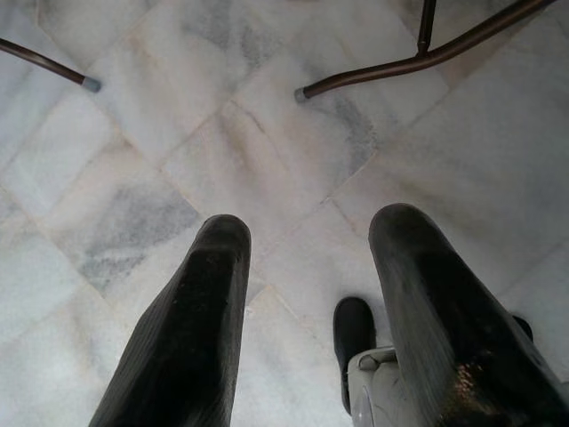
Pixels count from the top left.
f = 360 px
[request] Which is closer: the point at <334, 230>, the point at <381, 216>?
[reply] Closer: the point at <381, 216>
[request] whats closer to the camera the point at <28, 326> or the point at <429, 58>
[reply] The point at <429, 58> is closer.
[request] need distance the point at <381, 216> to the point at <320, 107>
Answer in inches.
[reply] Roughly 24.1 inches.
